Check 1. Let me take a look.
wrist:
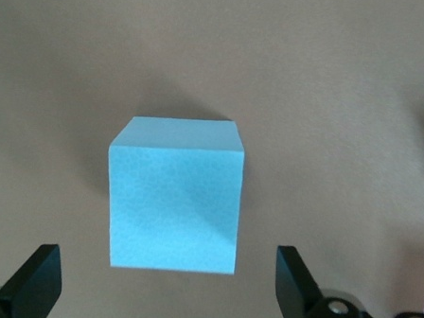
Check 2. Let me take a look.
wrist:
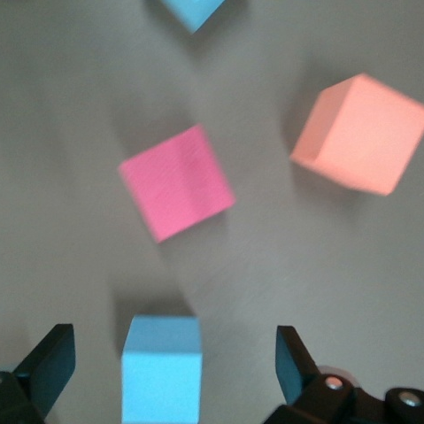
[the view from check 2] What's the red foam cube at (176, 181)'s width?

The red foam cube at (176, 181) is approximately 6.1 cm in width.

